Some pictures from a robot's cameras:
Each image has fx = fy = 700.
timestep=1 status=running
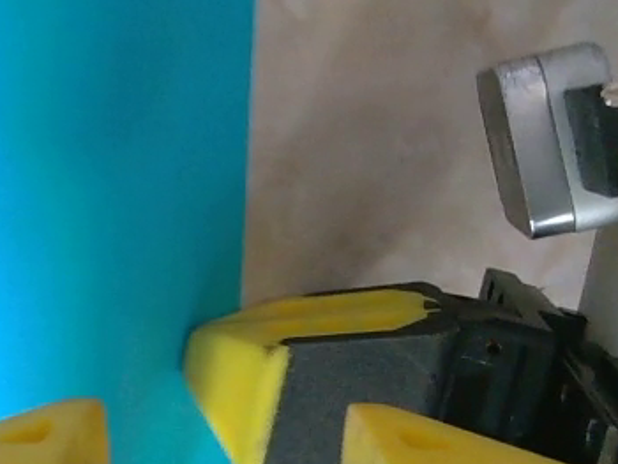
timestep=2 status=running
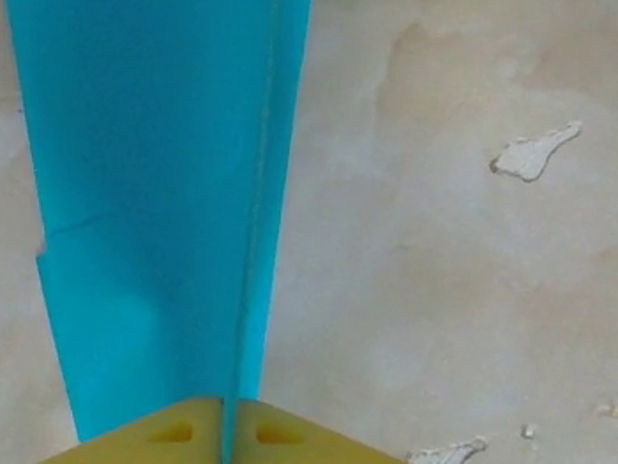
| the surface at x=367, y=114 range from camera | 4.8 inches |
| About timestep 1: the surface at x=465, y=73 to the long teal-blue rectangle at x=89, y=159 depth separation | 3.9 inches |
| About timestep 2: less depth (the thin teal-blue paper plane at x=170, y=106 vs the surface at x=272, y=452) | the surface at x=272, y=452 |
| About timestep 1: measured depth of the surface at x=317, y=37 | 7.7 inches |
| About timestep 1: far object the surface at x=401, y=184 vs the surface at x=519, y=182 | the surface at x=401, y=184 |
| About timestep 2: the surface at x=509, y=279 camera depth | 4.6 inches |
